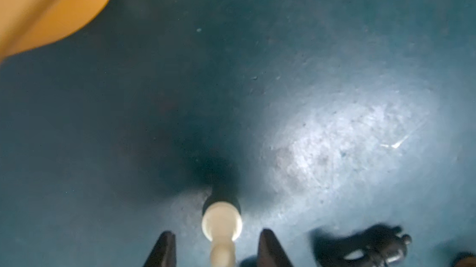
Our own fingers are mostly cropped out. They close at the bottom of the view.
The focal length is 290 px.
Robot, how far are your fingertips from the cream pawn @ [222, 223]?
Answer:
The cream pawn @ [222, 223] is 0.012 m away.
